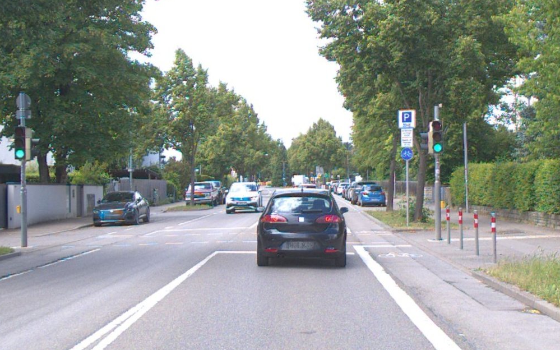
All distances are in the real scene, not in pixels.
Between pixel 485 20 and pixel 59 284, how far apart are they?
2085 centimetres

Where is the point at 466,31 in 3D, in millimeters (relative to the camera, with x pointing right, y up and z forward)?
(6857, 5047, 33147)

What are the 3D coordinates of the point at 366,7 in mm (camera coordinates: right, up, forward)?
(3178, 5846, 33194)

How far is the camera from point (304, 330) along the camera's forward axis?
32.0ft

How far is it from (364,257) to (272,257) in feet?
12.8

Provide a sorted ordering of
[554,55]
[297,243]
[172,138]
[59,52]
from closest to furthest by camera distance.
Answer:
1. [297,243]
2. [554,55]
3. [59,52]
4. [172,138]

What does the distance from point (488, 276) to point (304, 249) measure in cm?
342

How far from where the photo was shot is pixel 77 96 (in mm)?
42187

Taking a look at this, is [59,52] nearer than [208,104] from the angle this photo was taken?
Yes

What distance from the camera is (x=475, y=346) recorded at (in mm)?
8809

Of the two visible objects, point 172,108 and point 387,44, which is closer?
point 387,44

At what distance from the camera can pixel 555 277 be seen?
1248 centimetres

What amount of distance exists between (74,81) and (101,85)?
8.97ft

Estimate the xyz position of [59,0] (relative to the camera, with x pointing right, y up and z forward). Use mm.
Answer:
(-4349, 3276, 18058)

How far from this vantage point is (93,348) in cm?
866

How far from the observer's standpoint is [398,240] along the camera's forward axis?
1012 inches

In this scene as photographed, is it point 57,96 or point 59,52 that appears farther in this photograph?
point 57,96

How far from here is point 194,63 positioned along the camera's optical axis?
6260 cm

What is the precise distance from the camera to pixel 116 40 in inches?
1622

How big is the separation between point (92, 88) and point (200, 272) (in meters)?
27.6

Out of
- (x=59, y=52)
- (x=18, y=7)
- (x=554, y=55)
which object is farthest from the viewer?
(x=59, y=52)

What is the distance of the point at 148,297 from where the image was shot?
41.5 ft

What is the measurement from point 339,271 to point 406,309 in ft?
17.4
